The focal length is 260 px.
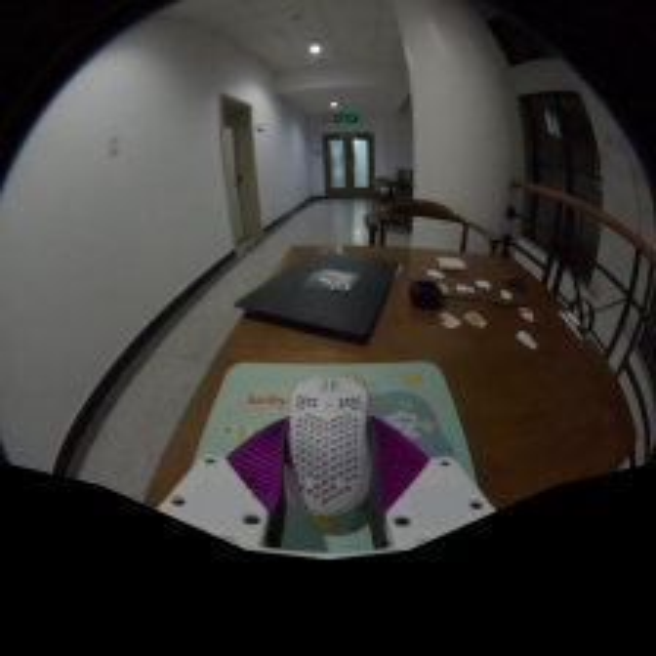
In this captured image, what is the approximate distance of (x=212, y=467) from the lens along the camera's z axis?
8.1 cm

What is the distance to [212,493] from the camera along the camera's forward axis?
0.066 meters

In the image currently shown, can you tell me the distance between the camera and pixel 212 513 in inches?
2.19

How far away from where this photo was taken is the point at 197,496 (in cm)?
6.2

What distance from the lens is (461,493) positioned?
0.210 feet

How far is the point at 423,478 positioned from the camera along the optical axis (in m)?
0.077

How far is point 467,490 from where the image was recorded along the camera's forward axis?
0.212 feet
